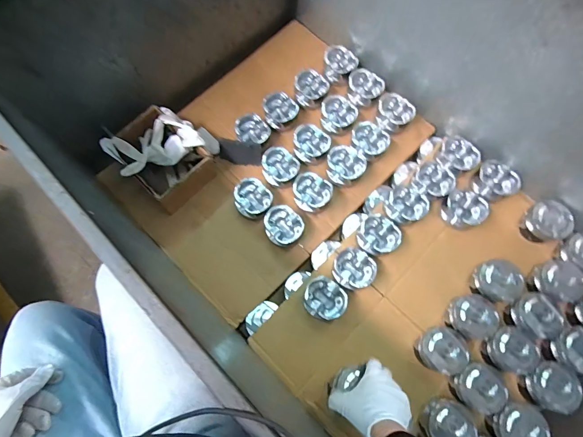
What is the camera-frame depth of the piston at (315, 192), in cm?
77.8
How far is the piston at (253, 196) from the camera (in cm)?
78.7
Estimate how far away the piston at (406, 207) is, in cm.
76.8
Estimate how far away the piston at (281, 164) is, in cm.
81.3
